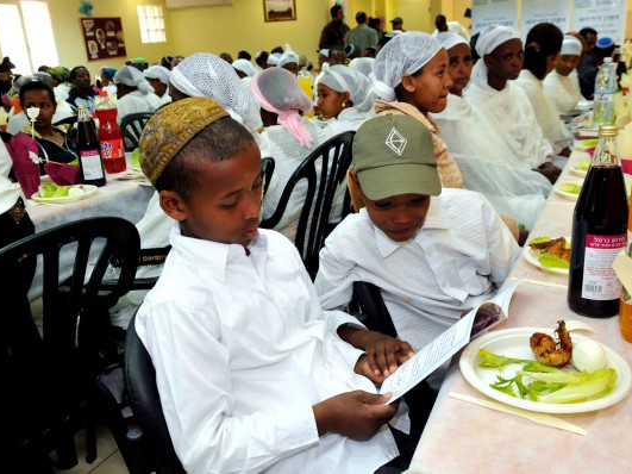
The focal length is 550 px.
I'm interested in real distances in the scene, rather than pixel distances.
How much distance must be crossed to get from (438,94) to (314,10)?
11891mm

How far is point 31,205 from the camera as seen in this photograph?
2409mm

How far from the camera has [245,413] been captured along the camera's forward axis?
103 centimetres

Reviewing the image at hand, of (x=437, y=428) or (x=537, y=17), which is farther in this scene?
(x=537, y=17)

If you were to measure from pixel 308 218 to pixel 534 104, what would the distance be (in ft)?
8.04

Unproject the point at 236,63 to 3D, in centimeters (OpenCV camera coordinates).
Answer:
(-113, -245, 787)

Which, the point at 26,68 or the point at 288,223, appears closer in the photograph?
the point at 288,223

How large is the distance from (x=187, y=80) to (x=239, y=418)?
6.28ft

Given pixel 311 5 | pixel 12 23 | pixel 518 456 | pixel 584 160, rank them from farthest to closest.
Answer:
pixel 311 5, pixel 12 23, pixel 584 160, pixel 518 456

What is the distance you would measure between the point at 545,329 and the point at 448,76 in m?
1.70

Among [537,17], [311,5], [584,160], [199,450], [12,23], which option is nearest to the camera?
[199,450]

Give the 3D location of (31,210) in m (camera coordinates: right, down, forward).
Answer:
(-1.19, -0.11, 2.34)

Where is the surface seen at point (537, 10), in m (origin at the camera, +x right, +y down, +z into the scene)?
(2.31, -2.37, 5.77)

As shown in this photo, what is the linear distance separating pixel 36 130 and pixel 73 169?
86 cm

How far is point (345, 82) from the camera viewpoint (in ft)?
14.0

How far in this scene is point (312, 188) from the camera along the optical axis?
2.38m

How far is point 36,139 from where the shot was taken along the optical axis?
2971 millimetres

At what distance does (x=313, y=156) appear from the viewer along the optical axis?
89.6 inches

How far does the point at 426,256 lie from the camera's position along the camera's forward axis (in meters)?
1.44

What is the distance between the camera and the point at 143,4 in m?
13.1

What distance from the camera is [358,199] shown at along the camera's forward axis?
154cm

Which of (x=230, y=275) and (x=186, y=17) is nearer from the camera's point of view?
(x=230, y=275)

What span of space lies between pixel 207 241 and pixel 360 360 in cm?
43
